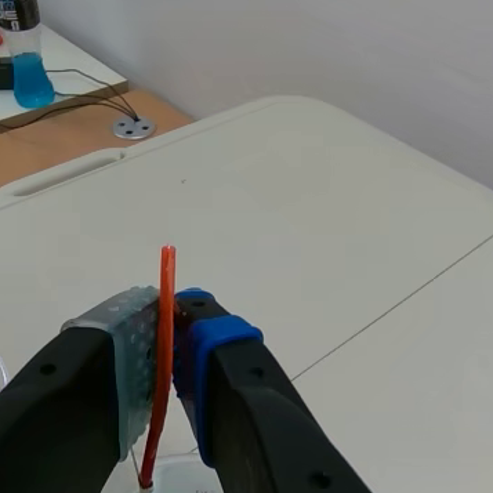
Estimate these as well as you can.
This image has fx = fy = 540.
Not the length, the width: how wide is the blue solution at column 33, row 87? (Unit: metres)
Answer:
0.058 m
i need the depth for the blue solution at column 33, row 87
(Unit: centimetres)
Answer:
93.8 cm
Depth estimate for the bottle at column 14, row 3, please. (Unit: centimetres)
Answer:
82.4 cm
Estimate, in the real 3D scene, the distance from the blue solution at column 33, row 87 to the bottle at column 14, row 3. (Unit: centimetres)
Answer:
14.4 cm
